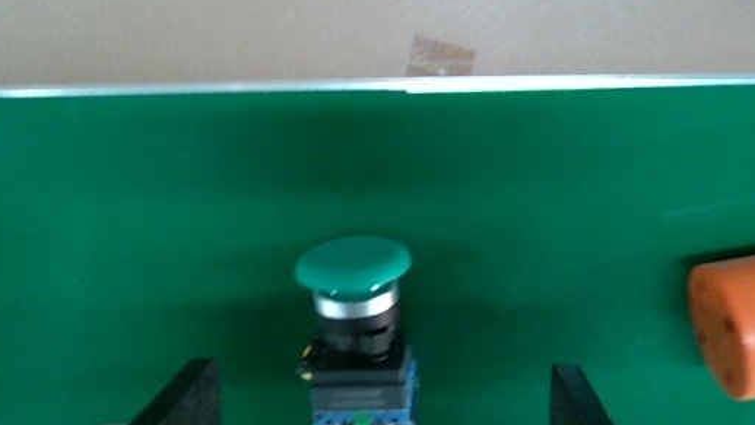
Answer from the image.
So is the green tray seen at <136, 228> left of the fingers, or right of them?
Left.
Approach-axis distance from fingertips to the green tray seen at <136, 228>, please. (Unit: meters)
0.050m.
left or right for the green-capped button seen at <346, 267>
Left.
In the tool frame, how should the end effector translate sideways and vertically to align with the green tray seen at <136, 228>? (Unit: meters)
0.096m to the left / 0.033m up.
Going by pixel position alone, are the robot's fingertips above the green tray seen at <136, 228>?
No.
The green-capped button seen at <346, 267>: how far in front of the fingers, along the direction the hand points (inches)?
1.2in.
